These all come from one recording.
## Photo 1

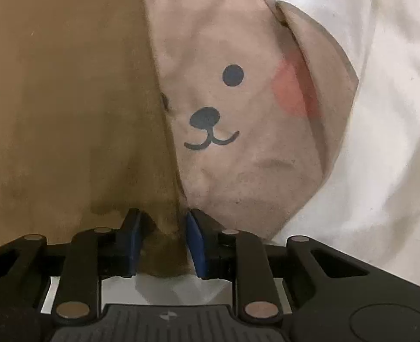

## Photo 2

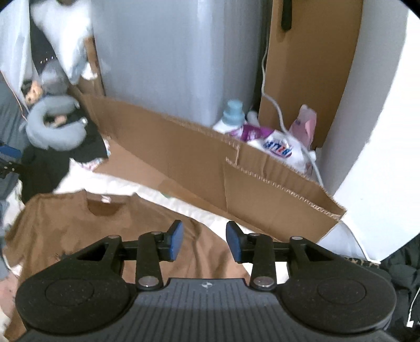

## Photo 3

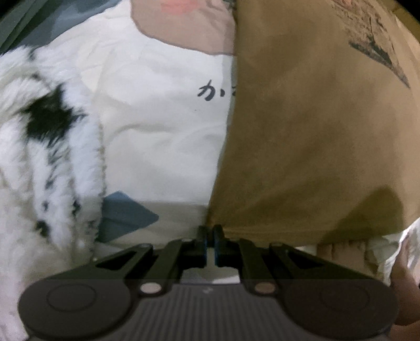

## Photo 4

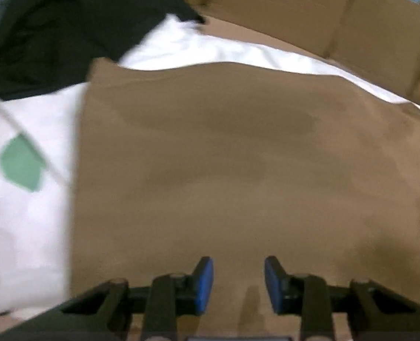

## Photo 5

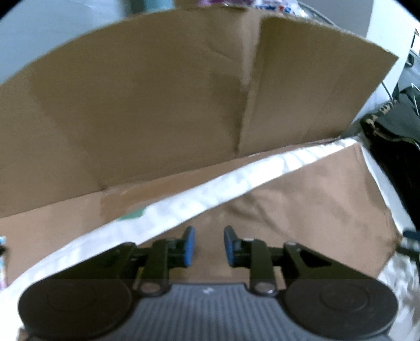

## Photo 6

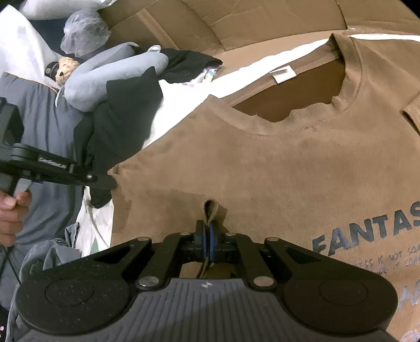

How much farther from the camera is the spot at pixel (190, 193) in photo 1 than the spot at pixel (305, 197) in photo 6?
40 millimetres

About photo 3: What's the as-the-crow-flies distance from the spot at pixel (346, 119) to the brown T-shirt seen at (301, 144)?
about 59 millimetres

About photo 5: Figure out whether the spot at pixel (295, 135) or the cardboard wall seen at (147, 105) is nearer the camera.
the cardboard wall seen at (147, 105)

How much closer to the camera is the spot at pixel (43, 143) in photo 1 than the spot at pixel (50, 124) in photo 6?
176 millimetres

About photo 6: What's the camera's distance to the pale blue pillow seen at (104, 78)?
about 294 millimetres

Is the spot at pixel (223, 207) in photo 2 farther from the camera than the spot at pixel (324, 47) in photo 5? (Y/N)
Y

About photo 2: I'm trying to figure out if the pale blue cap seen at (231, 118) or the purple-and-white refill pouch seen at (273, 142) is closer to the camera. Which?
the purple-and-white refill pouch

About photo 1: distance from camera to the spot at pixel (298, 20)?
about 133 millimetres

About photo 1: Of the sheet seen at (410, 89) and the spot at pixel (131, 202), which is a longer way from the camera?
the spot at pixel (131, 202)

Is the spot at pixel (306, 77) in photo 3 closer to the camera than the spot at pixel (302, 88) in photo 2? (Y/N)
Y

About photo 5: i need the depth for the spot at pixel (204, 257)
about 205 millimetres

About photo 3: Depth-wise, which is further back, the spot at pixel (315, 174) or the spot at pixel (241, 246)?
the spot at pixel (315, 174)

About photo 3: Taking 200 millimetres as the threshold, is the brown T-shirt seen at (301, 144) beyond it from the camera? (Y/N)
N

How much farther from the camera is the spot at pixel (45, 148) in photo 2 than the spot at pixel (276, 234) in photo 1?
355 millimetres

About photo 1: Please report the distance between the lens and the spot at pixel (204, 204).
about 161 millimetres

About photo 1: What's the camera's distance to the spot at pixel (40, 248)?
about 80 millimetres

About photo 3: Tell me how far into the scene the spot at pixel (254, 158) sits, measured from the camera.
about 137 millimetres

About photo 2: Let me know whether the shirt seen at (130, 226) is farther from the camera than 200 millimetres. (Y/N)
Y

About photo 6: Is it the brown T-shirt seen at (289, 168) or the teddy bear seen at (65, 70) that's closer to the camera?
the brown T-shirt

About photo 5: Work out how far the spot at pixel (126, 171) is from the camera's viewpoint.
about 244 millimetres

